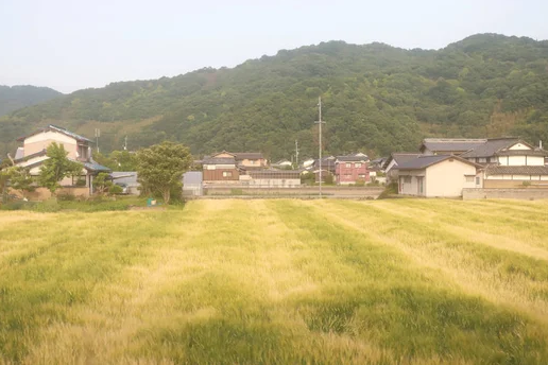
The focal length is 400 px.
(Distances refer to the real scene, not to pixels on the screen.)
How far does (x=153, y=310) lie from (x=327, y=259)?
4310mm

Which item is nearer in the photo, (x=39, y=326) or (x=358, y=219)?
(x=39, y=326)

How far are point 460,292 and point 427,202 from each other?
23.7 meters

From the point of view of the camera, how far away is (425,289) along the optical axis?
605 cm

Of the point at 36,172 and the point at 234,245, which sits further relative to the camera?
the point at 36,172

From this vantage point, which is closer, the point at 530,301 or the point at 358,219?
the point at 530,301

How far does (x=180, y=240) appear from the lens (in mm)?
11307

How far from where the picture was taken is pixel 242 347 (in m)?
3.79

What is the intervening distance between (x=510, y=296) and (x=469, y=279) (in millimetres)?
1071

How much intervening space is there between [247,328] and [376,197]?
117 feet

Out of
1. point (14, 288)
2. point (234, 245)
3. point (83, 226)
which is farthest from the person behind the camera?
point (83, 226)

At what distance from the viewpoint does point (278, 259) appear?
8.56 metres

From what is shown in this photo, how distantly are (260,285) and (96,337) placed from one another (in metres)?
2.75

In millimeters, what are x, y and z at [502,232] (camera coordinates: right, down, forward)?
(7338, 1628, 12879)

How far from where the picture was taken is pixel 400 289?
19.9 feet

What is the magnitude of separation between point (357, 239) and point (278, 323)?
23.0 ft

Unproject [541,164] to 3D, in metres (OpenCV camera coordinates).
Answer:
(31.27, -2.02, 47.34)

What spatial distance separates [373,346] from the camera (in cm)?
390

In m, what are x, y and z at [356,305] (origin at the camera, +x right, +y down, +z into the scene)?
(1.10, 1.65, 5.31)

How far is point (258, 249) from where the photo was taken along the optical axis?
9728 mm

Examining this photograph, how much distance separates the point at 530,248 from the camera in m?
9.88

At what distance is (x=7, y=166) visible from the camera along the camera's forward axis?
2834 centimetres

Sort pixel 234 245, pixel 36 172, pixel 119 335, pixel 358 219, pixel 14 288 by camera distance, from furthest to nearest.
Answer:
pixel 36 172 → pixel 358 219 → pixel 234 245 → pixel 14 288 → pixel 119 335
